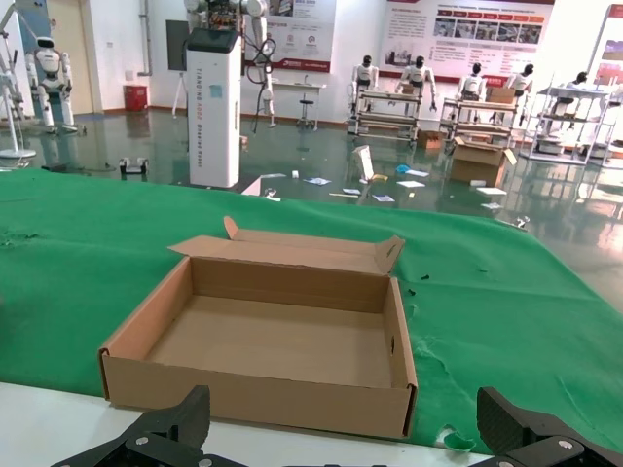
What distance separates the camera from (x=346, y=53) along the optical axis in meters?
6.587

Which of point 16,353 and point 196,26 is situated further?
point 196,26

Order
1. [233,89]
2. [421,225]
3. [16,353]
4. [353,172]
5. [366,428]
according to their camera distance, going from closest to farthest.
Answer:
[366,428], [16,353], [421,225], [233,89], [353,172]

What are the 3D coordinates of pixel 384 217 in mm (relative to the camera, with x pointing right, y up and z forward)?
(143, 37, 779)

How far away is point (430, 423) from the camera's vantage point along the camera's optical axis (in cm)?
31.5

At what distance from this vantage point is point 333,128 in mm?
7023

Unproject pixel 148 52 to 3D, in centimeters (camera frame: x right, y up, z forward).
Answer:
(-296.0, 329.6, 677.1)

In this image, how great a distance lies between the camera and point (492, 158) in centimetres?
422.2

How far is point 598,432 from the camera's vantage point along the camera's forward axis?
0.323 metres

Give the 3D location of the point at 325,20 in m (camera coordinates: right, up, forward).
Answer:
(0.205, 3.685, 6.490)

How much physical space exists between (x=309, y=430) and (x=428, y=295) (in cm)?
27.1

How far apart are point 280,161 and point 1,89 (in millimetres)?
3015

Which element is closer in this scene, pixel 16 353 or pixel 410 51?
pixel 16 353

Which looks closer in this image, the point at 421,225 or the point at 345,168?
the point at 421,225

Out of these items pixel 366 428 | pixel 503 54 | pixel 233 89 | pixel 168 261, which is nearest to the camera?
pixel 366 428

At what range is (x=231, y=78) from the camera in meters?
2.306

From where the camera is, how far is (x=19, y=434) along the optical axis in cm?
27.8

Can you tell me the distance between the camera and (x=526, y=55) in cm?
610.1

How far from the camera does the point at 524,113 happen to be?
611.7 centimetres

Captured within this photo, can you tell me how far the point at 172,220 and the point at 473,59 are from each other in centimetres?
692.2

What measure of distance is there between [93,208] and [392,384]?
2.041ft

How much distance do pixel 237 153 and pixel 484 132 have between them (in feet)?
16.532

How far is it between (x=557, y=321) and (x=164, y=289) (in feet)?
1.545
